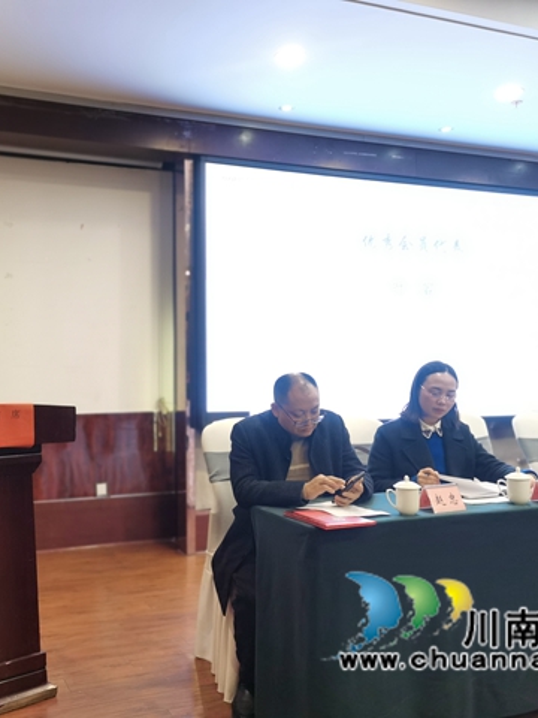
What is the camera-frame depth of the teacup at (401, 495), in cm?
251.3
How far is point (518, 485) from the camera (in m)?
2.693
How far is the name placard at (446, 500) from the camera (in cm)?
258.9
